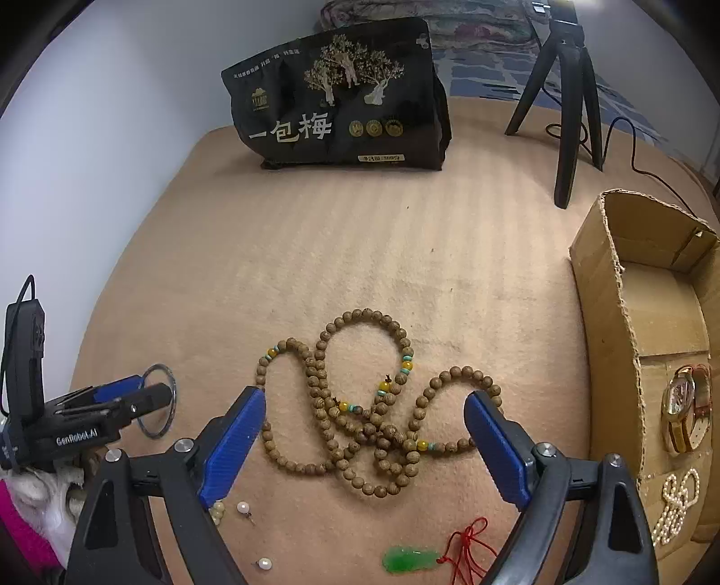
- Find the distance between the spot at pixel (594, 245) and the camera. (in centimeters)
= 11.2
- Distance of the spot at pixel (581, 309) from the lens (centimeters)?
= 14.2
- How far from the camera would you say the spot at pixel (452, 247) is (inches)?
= 7.4
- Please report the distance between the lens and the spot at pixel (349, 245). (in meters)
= 0.209
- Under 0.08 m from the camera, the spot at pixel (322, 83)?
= no
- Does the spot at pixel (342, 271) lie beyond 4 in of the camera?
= yes
